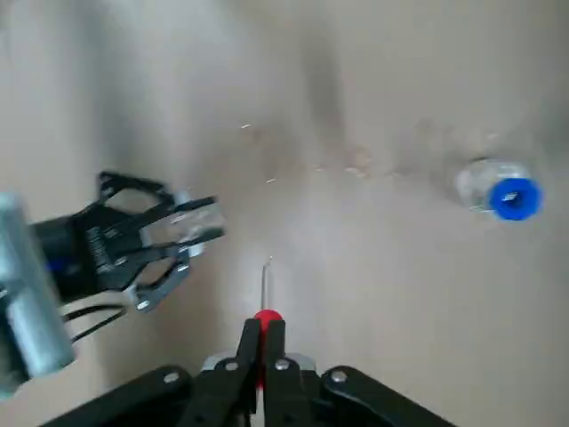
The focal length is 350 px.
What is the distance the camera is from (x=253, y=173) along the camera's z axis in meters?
0.458

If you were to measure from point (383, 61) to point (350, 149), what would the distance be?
4.00 inches

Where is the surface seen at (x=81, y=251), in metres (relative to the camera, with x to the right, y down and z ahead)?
(-0.167, 0.030, 0.279)

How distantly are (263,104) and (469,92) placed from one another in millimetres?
235

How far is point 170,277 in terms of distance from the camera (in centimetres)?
32.7

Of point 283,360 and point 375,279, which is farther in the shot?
point 375,279

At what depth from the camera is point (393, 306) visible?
0.433m

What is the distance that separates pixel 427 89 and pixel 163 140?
35.2 centimetres

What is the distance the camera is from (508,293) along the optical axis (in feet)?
1.270

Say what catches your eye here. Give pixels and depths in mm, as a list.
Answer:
- dropper [265, 315]: 150 mm
- worktop [356, 294]: 446 mm

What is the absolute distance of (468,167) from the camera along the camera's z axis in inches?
14.64

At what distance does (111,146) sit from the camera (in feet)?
1.718

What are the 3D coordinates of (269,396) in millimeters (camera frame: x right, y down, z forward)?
(-4, 47, 89)

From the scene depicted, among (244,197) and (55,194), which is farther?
(55,194)

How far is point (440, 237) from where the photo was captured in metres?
0.399

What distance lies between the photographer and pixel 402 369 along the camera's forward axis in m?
0.446

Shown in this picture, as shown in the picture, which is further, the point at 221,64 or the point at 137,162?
the point at 137,162

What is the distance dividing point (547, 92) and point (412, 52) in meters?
0.138
